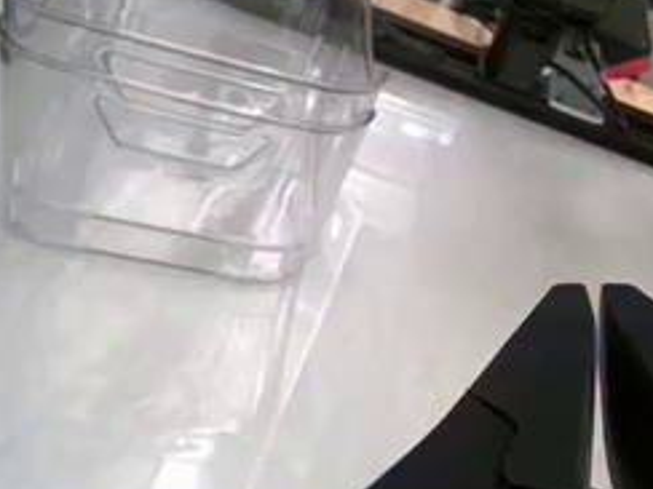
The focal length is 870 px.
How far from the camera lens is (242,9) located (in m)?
0.732

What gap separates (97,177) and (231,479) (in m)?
0.152

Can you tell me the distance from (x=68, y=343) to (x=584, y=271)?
0.313 meters

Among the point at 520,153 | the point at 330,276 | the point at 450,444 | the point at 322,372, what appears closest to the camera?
the point at 450,444

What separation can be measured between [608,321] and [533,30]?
2.130 feet

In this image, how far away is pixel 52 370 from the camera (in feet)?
1.327

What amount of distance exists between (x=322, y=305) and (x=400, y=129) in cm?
21.9

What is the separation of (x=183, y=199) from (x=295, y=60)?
28.0cm

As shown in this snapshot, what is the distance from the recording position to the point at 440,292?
1.674ft

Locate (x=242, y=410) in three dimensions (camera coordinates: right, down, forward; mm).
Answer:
(-35, 73, 410)

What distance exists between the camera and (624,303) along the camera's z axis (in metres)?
0.094

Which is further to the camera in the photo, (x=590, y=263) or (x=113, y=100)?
(x=590, y=263)

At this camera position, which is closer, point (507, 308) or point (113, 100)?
point (113, 100)

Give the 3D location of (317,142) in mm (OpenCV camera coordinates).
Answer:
(-3, -47, 418)

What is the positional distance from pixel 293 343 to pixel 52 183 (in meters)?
0.133

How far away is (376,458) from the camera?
403mm

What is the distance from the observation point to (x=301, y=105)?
0.406 metres

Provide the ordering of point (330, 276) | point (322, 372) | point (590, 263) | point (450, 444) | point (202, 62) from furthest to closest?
point (590, 263)
point (330, 276)
point (322, 372)
point (202, 62)
point (450, 444)

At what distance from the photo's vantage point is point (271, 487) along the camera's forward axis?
38.0cm

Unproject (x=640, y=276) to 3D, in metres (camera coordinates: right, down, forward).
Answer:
(0.214, 0.023, 0.576)

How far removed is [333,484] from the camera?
38.6 centimetres

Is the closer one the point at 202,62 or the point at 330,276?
the point at 202,62

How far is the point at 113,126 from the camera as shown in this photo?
0.413 meters
